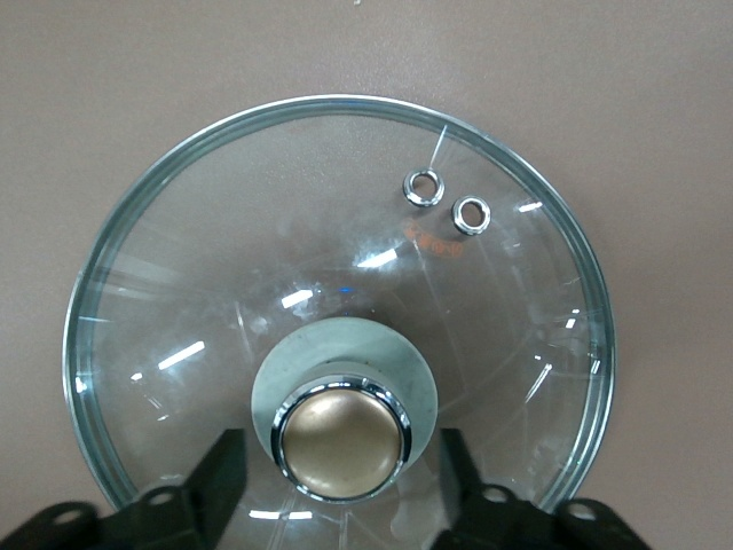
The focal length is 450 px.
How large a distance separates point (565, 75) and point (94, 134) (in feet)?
0.644

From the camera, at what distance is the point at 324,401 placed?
14.1 cm

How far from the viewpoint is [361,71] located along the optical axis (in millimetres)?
181

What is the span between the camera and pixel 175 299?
0.191 m

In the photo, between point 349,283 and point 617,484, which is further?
point 617,484

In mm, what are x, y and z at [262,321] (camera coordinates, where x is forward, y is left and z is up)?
(194, 47, -18)

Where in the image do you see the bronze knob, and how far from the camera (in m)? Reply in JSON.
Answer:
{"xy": [341, 442], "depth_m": 0.140}

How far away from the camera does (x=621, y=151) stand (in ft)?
0.624

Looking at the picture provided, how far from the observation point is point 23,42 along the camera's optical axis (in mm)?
174

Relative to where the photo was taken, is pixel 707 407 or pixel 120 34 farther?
pixel 707 407

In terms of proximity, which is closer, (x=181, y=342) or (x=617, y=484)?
(x=181, y=342)

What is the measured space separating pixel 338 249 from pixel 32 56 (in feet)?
0.469

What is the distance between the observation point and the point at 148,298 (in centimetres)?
19.0

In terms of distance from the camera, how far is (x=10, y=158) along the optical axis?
0.181m

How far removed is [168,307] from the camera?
0.628 feet

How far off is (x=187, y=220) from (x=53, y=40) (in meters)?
0.086

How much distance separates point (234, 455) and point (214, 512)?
0.82 inches

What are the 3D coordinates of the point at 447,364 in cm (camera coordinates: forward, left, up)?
(20.1, -3.5, -3.8)
